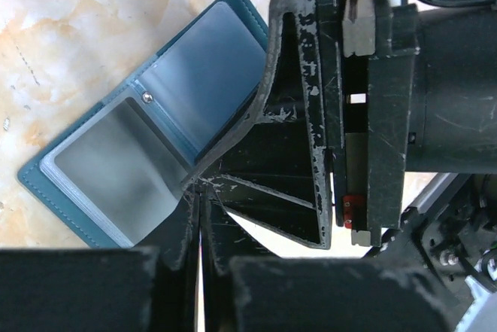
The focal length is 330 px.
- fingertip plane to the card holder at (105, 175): 2.0 cm
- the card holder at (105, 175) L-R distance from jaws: 5.1 cm left
